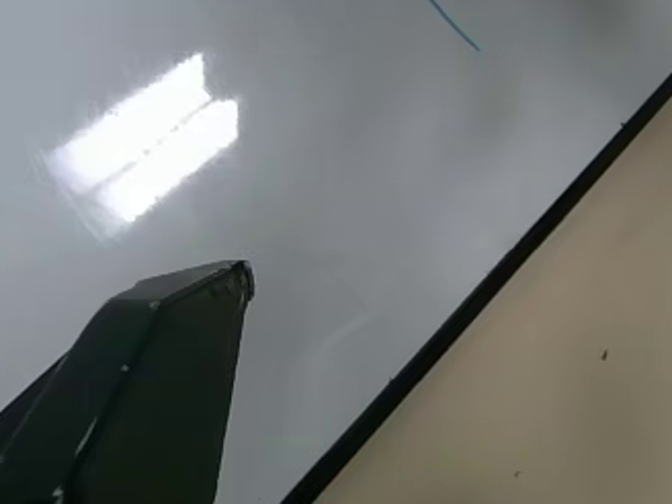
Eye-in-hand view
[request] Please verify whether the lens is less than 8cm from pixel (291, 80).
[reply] no
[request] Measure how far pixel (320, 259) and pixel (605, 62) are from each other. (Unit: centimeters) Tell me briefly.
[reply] About 9.5cm, straight-line.
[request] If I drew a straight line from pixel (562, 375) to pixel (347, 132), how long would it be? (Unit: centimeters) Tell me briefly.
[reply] Roughly 7.1cm.
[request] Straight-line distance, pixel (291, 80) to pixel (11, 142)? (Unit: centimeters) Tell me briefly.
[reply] Somewhere around 5.6cm.
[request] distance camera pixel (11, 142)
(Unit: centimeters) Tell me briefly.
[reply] 15.3cm from the camera.
